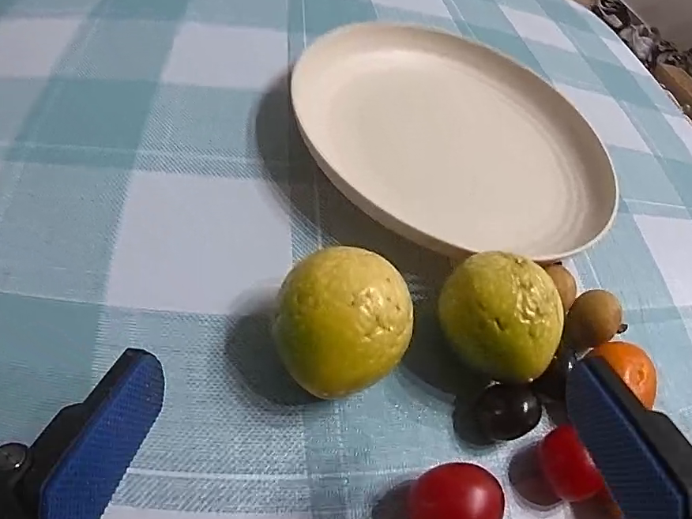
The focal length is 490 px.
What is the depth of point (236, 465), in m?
0.145
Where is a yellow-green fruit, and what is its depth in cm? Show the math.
Location: (343, 306)
Endpoints: (278, 351), (406, 286)
Size in the image = sqrt((406 - 278)**2 + (351 - 286)**2) = 144 px
Actual size ~ 4.7 cm
Depth = focal length * actual size / size in the image = 490 * 4.7 / 144 = 16.0 cm
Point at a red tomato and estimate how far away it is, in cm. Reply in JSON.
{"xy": [456, 502], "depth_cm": 13.0}
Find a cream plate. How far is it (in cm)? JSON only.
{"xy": [444, 138], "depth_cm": 28.1}
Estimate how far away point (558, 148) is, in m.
0.305
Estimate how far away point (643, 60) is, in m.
1.693
